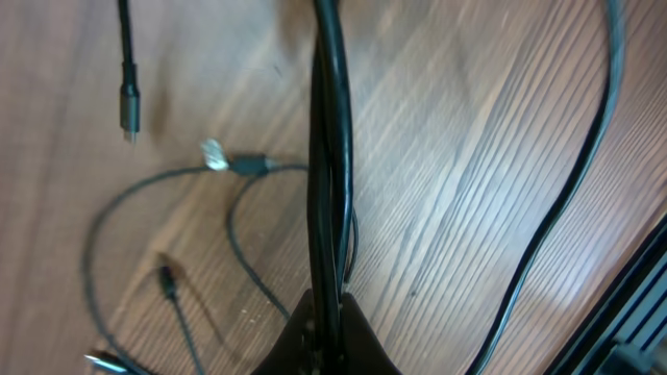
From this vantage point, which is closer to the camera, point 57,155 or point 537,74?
point 57,155

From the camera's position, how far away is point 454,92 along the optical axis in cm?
24.6

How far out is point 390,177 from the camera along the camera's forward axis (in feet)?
0.84

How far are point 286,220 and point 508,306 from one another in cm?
21.2

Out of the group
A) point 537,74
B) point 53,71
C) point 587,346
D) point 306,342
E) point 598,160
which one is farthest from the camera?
point 587,346

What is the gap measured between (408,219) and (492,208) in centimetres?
7.1

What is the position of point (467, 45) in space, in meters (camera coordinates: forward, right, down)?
(0.239, 0.094, -0.102)

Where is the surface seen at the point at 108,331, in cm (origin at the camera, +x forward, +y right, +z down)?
(25.2, -17.0, 10.8)

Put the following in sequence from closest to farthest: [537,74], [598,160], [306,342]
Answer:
[306,342] < [537,74] < [598,160]

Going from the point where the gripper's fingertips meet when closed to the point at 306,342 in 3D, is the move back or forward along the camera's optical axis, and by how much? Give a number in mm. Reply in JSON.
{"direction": "back", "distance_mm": 30}

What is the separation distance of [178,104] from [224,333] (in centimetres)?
17.7

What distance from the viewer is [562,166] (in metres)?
0.27

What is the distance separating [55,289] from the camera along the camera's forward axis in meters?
0.24

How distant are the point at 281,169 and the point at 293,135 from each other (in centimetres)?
2.5

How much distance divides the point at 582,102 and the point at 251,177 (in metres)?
0.26

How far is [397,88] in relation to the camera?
0.24m

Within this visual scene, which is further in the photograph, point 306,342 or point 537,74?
point 537,74

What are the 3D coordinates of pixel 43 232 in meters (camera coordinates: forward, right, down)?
(0.229, -0.199, 0.030)

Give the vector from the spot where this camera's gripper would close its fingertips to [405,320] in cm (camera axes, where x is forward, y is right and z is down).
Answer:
(19.2, 6.2, 7.9)

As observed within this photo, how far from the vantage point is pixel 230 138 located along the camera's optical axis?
232 mm

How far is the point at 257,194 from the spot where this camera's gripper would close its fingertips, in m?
0.16

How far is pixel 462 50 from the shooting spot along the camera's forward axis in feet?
0.79

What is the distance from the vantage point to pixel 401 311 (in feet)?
0.94

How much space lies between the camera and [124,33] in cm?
20.7

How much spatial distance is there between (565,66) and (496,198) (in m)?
0.11

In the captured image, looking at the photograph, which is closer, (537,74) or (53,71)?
(53,71)

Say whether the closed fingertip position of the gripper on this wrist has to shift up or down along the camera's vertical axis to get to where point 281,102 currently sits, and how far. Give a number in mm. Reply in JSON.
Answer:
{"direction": "up", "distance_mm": 92}
